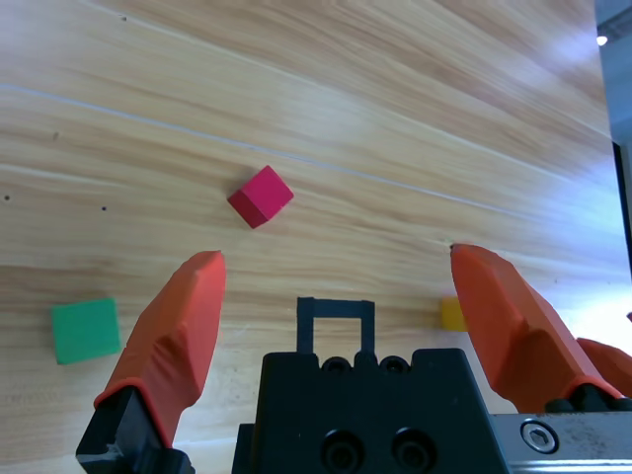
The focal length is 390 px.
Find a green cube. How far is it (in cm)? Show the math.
Position in the image: (84, 326)
Edges: (82, 302), (89, 359)
Apparent span = sqrt((89 - 82)**2 + (359 - 302)**2) = 57 px
Actual span ~ 4.1 cm
Depth = focal length * actual span / apparent span = 390 * 4.1 / 57 = 28.1 cm
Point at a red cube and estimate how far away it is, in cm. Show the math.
Position in the image: (264, 195)
Edges: (241, 215), (282, 181)
Apparent span = sqrt((282 - 241)**2 + (215 - 181)**2) = 53 px
Actual span ~ 5.3 cm
Depth = focal length * actual span / apparent span = 390 * 5.3 / 53 = 39.0 cm
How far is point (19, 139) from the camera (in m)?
0.307
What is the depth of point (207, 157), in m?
0.384
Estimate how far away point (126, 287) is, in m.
0.328
